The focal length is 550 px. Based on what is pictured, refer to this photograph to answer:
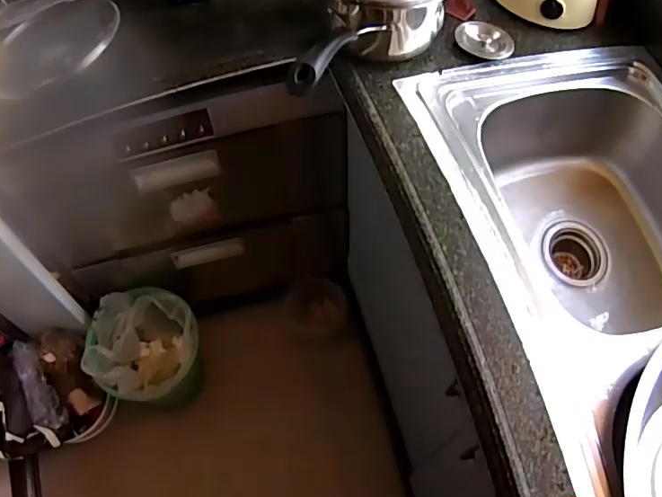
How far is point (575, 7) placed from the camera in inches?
28.97

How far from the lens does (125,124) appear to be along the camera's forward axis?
776 millimetres

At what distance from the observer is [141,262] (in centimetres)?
115.6

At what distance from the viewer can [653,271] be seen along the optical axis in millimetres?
752

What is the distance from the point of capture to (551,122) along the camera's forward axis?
795 millimetres

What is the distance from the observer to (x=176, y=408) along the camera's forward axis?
1243 millimetres

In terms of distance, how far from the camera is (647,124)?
28.41 inches

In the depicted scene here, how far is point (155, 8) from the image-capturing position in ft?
2.57

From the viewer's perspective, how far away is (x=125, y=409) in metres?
1.23
